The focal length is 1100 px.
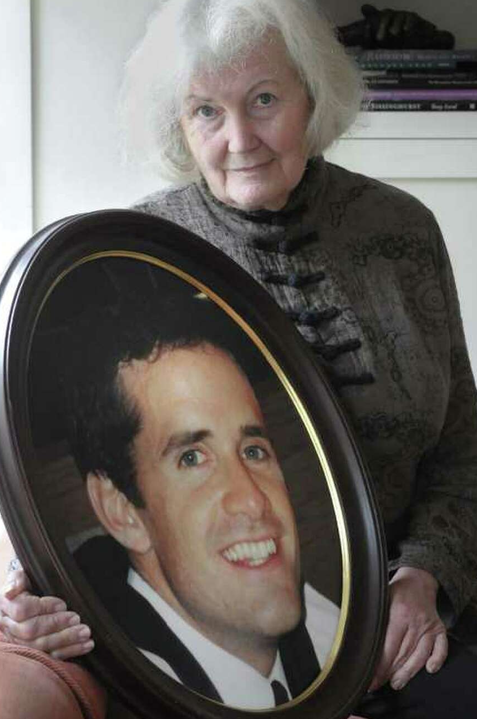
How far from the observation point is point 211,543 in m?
1.13

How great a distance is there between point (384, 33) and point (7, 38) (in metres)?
0.85

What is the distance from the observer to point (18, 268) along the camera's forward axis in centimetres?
107

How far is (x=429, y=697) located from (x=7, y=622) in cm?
57

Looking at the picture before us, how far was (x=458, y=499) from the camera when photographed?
153cm

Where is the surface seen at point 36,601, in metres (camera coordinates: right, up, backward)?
(-0.19, -0.22, -1.02)

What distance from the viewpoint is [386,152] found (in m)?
2.46

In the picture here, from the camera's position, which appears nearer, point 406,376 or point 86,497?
point 86,497

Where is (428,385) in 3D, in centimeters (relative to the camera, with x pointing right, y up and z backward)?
(26, -4, -150)

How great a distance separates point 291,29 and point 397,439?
1.85 feet

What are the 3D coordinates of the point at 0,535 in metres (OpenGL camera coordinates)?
(-0.45, -0.33, -2.08)

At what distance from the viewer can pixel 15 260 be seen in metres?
1.09

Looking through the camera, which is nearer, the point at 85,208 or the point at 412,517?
the point at 412,517

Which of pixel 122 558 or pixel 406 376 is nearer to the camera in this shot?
pixel 122 558

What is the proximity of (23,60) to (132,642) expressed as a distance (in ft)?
5.28

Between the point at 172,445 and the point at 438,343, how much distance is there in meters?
0.54

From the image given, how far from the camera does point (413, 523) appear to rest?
4.90 feet

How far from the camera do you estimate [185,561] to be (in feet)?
3.60

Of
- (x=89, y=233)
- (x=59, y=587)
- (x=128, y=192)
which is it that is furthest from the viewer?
(x=128, y=192)

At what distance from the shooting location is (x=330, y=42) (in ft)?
5.09

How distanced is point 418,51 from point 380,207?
1008mm

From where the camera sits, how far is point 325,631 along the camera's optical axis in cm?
119

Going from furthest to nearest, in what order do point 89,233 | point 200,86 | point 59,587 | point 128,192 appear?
point 128,192, point 200,86, point 89,233, point 59,587
